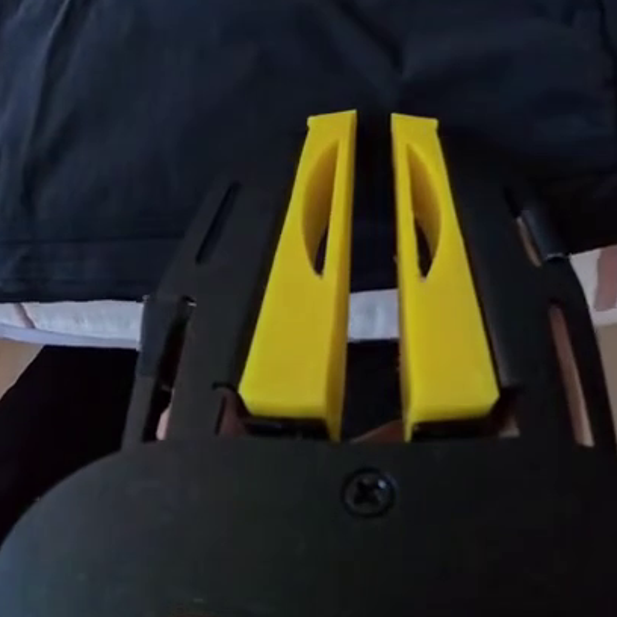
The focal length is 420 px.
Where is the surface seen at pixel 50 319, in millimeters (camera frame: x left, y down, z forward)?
(191, 19, 295)

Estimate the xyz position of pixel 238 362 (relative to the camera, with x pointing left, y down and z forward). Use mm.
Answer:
(12, 9, 74)

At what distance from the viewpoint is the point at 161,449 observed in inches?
2.37

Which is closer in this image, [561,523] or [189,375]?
[561,523]

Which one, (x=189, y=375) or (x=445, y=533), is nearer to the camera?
(x=445, y=533)

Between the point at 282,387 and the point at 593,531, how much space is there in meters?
0.05

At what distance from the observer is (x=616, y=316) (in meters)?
0.18

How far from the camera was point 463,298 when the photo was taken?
2.93 inches

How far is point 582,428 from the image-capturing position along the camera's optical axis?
0.198 feet

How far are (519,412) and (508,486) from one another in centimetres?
1.5

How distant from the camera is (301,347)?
73 millimetres

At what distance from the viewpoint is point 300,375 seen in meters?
0.07

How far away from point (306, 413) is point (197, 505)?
22 millimetres

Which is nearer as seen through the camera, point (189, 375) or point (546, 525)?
point (546, 525)

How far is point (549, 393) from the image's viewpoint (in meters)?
0.06

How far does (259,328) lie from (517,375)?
44 mm

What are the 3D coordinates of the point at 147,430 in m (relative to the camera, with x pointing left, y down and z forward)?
(0.027, 0.021, 0.071)

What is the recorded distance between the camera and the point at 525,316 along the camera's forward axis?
7.0cm

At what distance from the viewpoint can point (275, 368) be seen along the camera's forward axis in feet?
0.24

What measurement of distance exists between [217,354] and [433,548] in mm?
45
